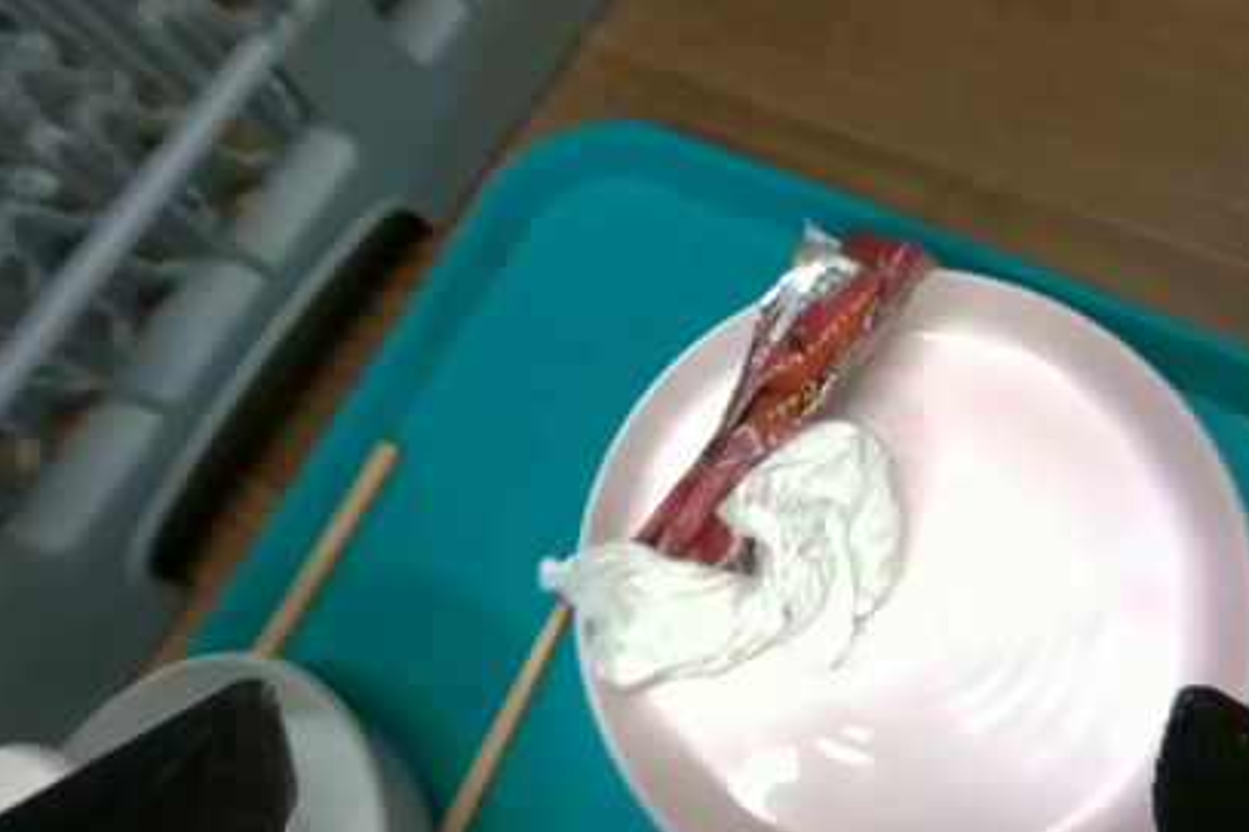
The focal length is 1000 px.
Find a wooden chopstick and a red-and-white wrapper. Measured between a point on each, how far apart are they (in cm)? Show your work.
Wooden chopstick: pixel (382, 455), depth ≈ 34.2 cm
Red-and-white wrapper: pixel (833, 302), depth ≈ 28.2 cm
Gap in the image plane ≈ 15.6 cm
Depth gap = 34.2 - 28.2 = 6.0 cm
Straight-line distance = sqrt(gap in the image plane^2 + depth gap^2) = sqrt(15.6^2 + 6.0^2) = 16.7 cm
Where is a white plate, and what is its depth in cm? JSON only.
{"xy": [906, 790], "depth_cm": 27.3}
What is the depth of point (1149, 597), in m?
0.277
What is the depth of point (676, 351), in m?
0.342
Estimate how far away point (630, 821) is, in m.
0.288
